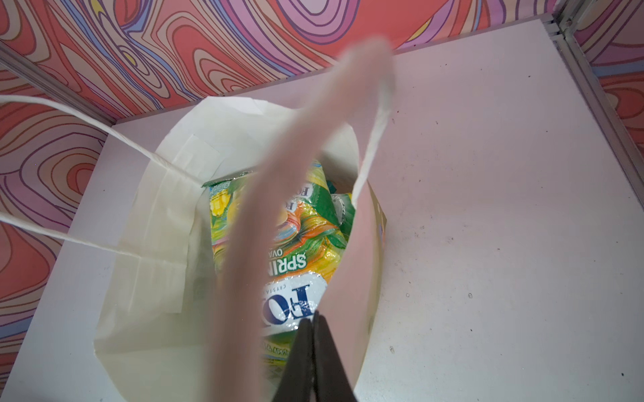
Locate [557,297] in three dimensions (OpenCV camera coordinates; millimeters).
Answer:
(304, 112, 274)

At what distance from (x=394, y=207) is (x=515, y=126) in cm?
22.8

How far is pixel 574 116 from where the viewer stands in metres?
0.34

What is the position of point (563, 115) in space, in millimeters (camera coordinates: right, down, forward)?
(393, -122, 346)

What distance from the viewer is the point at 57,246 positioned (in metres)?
0.62

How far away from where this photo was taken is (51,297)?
1.735ft

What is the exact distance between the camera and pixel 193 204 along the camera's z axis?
0.758 feet

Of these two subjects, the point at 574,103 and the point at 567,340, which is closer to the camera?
the point at 567,340

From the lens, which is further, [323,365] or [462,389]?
[462,389]

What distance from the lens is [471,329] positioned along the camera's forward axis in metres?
0.29

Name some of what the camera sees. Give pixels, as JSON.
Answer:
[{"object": "white cord handle", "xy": [104, 128]}]

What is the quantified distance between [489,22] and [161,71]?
0.77 m

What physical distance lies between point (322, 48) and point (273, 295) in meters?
0.53

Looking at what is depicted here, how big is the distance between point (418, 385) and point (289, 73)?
2.072ft

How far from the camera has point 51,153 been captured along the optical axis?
625mm

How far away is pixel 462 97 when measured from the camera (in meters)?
0.41

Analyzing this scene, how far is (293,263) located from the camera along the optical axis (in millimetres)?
170

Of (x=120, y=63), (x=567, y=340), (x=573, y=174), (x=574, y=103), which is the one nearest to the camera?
(x=567, y=340)
